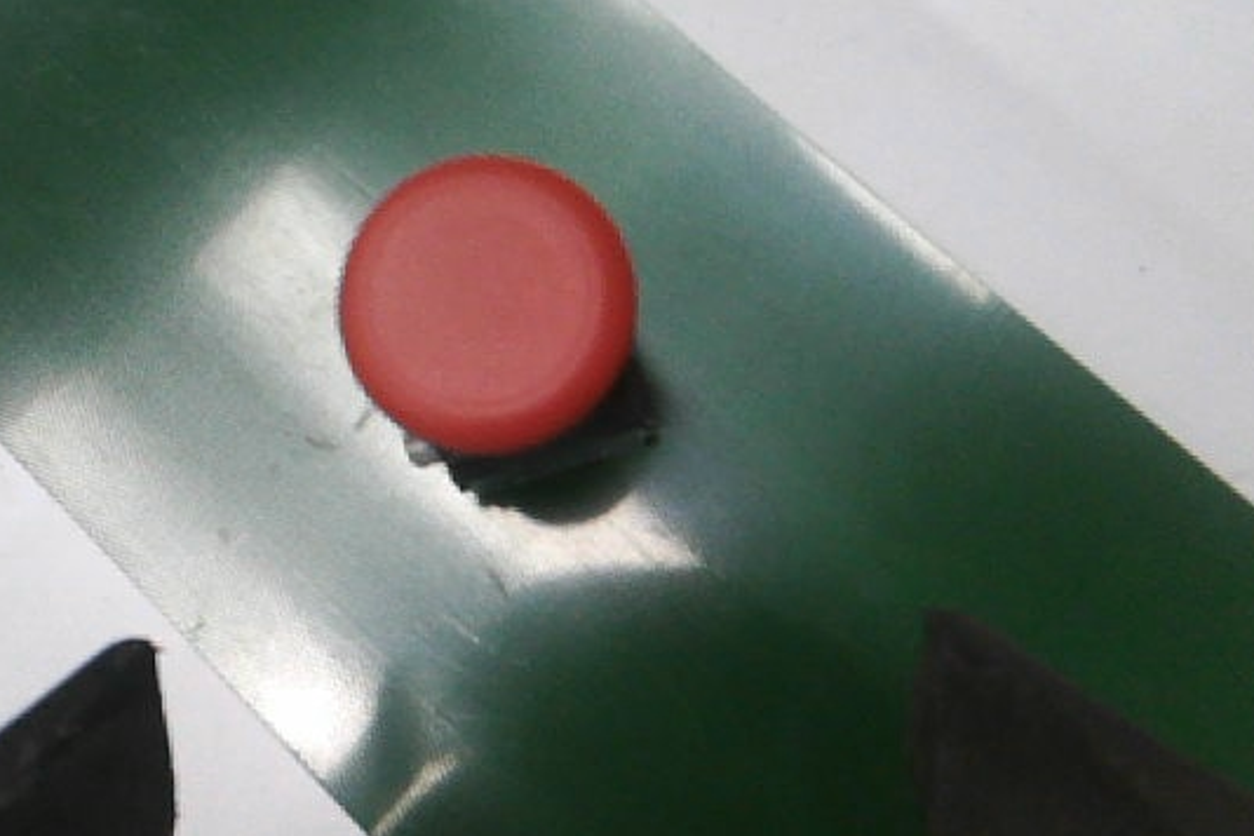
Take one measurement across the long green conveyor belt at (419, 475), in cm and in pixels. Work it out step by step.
Real span ≈ 14.3 cm
Edge pixels: (242, 691), (740, 89)
Span in the image = √((740 − 242)² + (691 − 89)²) = 781 px
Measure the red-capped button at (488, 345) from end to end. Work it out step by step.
Real span ≈ 3.6 cm
Edge pixels: (488, 158), (488, 454)
Span in the image = 454 − 158 = 296 px
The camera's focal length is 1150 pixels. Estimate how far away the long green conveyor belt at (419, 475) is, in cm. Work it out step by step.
Distance from the camera = focal length × real span ÷ span in the image = 1150 × 14.3 ÷ 781 = 21.1 cm
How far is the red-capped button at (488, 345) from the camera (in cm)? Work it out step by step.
Distance from the camera = focal length × real span ÷ span in the image = 1150 × 3.6 ÷ 296 = 14.0 cm
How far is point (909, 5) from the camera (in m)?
0.289
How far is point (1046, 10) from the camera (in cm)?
28.5
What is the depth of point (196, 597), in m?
0.211
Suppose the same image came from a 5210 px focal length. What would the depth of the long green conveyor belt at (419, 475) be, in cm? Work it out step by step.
Distance from the camera = focal length × real span ÷ span in the image = 5210 × 14.3 ÷ 781 = 95.4 cm
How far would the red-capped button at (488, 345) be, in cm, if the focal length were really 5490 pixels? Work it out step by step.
Distance from the camera = focal length × real span ÷ span in the image = 5490 × 3.6 ÷ 296 = 66.8 cm
